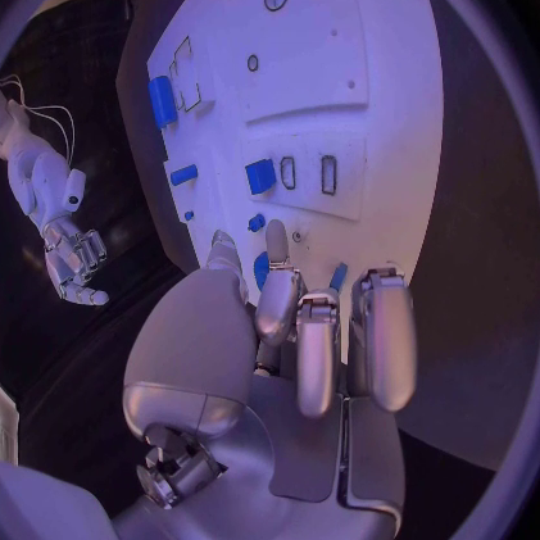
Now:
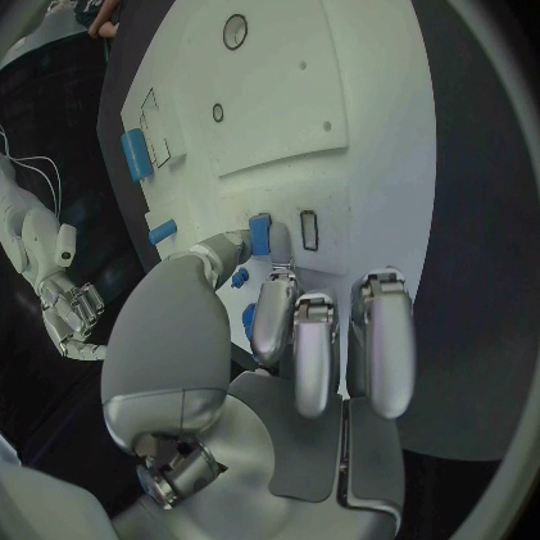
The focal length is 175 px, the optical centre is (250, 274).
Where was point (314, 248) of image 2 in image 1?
[332, 192]
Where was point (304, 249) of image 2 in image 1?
[322, 192]
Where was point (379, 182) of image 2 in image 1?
[392, 139]
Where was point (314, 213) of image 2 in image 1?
[335, 159]
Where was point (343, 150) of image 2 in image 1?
[363, 107]
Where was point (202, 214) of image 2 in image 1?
[225, 159]
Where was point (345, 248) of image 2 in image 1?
[360, 194]
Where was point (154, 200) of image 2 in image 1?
[176, 146]
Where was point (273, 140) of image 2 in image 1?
[303, 91]
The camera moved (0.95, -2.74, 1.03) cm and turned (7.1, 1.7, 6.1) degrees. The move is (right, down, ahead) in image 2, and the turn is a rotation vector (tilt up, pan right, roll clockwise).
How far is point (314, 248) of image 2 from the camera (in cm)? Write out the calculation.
Match in image 1: (332, 192)
Lens distortion: too large to triangulate
Depth ≈ 11.9 cm
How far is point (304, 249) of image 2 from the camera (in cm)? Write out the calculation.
Match in image 1: (322, 192)
Lens distortion: too large to triangulate
Depth ≈ 12.5 cm
